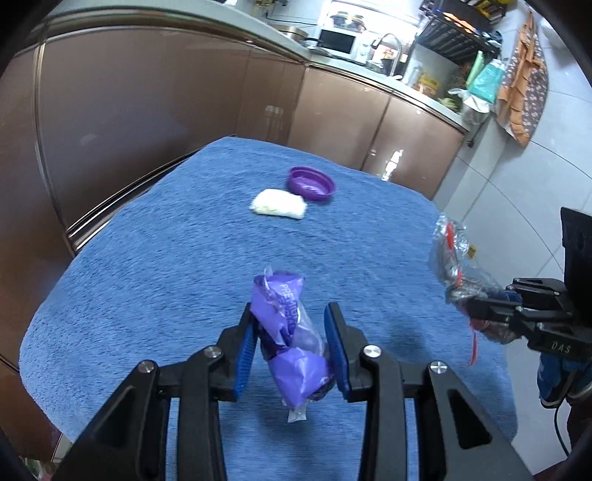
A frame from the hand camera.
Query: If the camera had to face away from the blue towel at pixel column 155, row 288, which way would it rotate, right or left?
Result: right
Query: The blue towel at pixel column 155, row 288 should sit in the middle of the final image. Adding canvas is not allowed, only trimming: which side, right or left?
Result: right
